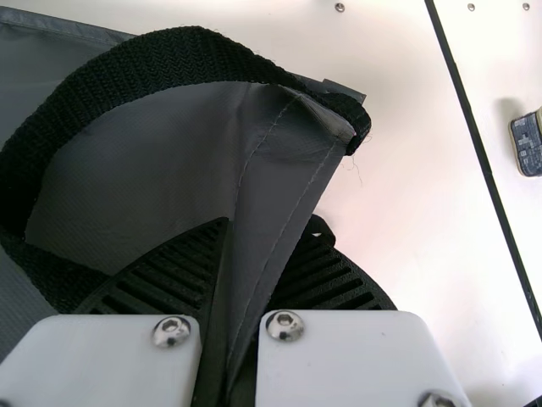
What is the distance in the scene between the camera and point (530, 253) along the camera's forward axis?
0.436m

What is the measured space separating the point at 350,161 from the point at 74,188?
0.283 meters

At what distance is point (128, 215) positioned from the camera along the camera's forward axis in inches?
9.22

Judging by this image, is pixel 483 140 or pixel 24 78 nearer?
pixel 24 78

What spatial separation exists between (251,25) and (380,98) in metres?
0.185

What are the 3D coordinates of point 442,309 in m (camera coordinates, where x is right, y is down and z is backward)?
(0.194, 0.125, -0.370)

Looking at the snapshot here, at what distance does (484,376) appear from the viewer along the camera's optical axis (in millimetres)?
365

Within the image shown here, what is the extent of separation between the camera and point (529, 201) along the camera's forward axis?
1.513ft

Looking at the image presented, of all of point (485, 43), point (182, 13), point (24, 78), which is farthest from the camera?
point (485, 43)

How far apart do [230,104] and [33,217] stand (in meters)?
0.162

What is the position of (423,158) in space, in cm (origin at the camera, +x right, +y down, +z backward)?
(19.4, -5.0, -42.0)

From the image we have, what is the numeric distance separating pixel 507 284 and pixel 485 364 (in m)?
0.100

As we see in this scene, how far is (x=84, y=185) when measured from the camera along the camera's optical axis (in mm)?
229

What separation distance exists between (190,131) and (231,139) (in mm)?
33

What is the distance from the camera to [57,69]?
0.260 meters

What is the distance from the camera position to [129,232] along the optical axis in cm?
23.1

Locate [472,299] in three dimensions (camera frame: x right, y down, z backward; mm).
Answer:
(235, 119, -383)

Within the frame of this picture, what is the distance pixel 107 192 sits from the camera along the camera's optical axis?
0.766ft

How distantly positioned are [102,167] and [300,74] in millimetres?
259

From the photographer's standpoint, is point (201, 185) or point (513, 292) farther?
point (513, 292)

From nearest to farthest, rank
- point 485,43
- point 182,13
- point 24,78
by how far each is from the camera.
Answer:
point 24,78
point 182,13
point 485,43

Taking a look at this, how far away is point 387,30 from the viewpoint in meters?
0.456
